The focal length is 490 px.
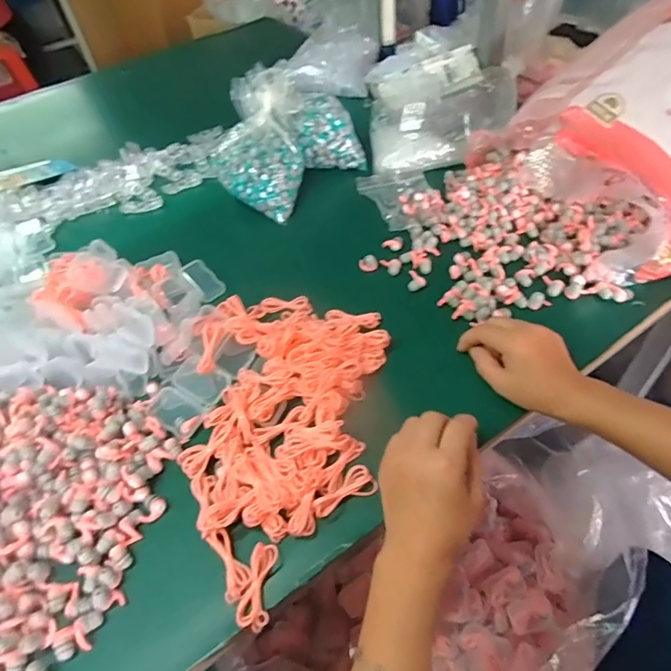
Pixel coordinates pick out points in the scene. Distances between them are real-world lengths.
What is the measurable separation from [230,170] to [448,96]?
36.6cm

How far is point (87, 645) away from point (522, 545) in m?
0.583

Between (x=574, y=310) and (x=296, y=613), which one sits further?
(x=296, y=613)

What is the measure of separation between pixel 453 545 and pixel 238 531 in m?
0.176

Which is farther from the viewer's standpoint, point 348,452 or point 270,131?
point 270,131

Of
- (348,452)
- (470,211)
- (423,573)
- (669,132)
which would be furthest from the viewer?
(470,211)

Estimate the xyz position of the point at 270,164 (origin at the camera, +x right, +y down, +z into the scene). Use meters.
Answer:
(-0.091, -0.238, 0.674)

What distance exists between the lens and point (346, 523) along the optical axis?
41.1cm

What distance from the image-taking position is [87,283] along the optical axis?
542 millimetres

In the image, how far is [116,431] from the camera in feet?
1.488

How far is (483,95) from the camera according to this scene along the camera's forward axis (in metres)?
0.741

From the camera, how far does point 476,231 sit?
24.05 inches

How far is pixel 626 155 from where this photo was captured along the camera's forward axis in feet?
1.729

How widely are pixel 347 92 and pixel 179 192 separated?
0.385 metres

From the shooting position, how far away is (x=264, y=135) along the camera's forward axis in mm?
701

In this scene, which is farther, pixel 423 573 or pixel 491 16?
pixel 491 16

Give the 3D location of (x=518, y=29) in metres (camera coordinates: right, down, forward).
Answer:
(0.292, -0.490, 0.778)

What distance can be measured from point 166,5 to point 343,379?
8.351ft

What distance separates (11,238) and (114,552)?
19.25 inches

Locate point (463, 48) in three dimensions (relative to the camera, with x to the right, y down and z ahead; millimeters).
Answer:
(209, -468, 793)

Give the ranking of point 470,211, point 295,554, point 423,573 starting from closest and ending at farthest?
point 423,573
point 295,554
point 470,211

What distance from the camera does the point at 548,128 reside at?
0.575m

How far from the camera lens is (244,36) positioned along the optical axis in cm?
128.7
